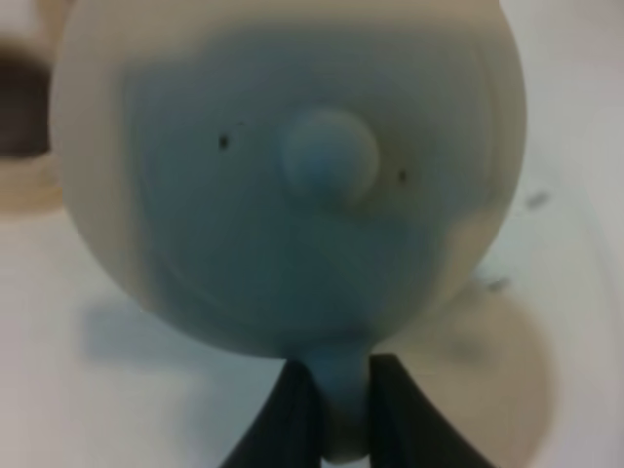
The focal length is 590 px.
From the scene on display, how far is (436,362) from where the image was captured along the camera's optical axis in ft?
0.978

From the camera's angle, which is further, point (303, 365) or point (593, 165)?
point (593, 165)

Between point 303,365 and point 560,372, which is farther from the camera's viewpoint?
point 560,372

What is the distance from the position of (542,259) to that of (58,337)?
0.819 feet

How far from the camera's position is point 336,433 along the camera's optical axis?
105 mm

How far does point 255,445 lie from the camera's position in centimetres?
8.5

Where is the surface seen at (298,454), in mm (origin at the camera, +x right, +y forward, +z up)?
(-2, 83, -31)

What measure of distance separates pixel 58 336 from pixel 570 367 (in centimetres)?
27.1

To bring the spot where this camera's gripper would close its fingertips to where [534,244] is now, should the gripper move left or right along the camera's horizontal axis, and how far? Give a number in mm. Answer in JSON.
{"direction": "right", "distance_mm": 120}

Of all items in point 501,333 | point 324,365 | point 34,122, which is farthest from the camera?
point 501,333

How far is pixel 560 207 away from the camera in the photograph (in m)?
0.342

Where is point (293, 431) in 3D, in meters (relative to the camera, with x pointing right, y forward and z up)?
(-0.003, 0.088, -0.029)

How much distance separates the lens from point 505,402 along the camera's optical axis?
0.314 metres

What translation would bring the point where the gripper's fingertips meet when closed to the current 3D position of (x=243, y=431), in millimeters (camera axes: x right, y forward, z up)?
(-35, 150, -59)

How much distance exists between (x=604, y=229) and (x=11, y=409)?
0.319 metres

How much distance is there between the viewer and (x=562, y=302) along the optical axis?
0.338 metres

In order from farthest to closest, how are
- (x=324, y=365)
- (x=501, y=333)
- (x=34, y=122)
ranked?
(x=501, y=333) → (x=34, y=122) → (x=324, y=365)

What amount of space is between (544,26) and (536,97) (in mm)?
47

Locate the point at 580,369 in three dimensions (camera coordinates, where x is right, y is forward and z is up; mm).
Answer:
(153, 344, -77)

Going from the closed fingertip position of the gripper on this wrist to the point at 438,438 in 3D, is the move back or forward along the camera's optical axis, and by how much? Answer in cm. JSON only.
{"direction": "back", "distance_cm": 3.5}

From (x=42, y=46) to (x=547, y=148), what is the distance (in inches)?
10.52

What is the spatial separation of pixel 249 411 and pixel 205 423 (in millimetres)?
20

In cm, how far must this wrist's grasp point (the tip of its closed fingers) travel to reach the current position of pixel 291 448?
3.6

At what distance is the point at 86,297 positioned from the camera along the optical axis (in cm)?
24.9

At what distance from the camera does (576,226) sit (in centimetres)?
34.5

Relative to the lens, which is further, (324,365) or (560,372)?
(560,372)

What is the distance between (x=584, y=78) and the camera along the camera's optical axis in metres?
0.363
